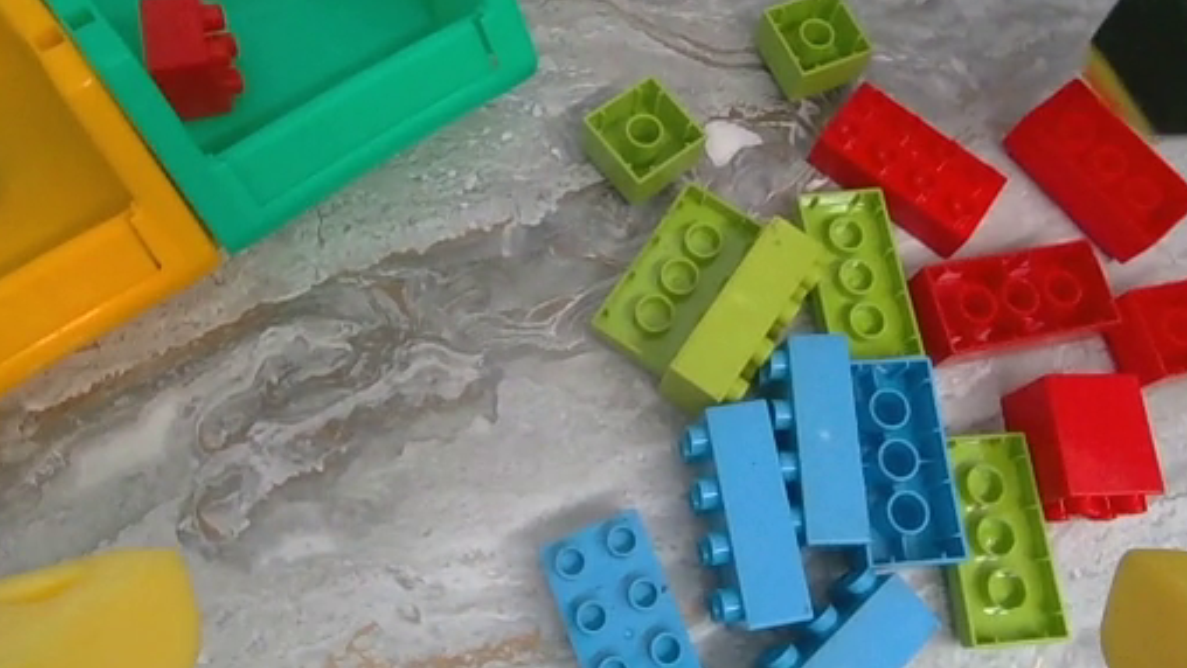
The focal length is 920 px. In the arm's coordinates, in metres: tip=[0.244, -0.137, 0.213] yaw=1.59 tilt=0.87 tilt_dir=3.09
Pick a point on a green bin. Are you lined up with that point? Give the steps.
Green bin: pixel (379, 82)
Spot straight below the gripper: (596, 647)
Gap right in the image ≈ -0.072 m
Gap up in the image ≈ 0.164 m
Image right, in the arm's axes = (cos(yaw), sin(yaw)) = (cos(1.59), sin(1.59)) = (-0.019, 1.000)
Image up, in the arm's axes = (-sin(yaw), cos(yaw)) = (-1.000, -0.019)
Move = gap right × image right + gap up × image up = -0.072 × (-0.019, 1.000) + 0.164 × (-1.000, -0.019) = (-0.163, -0.075) m
Goal = tip + move = (0.244, -0.137) + (-0.163, -0.075) = (0.081, -0.212) m
Length of the move = √((-0.163)² + (-0.075)²) = 0.179 m
Lined up (within 0.02 m)? 0.179 ≥ 0.02, so no
